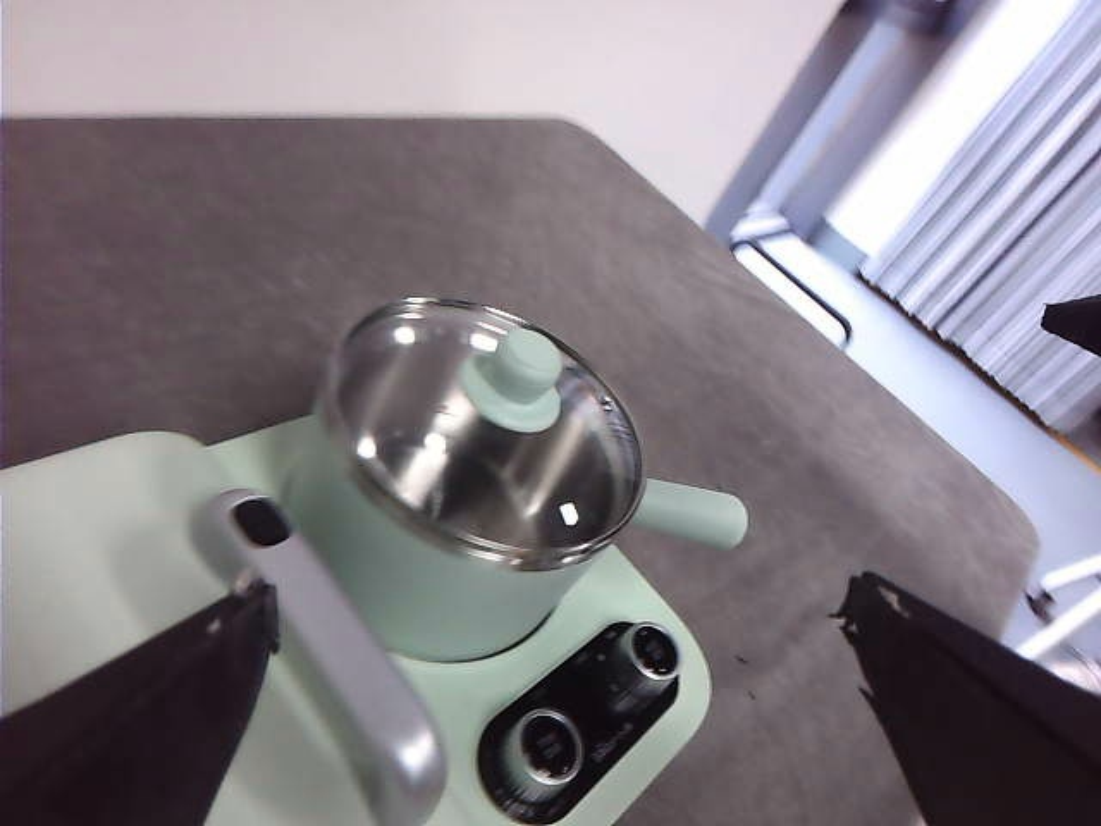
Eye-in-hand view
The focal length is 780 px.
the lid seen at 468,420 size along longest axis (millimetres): 151
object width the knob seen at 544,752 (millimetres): 36
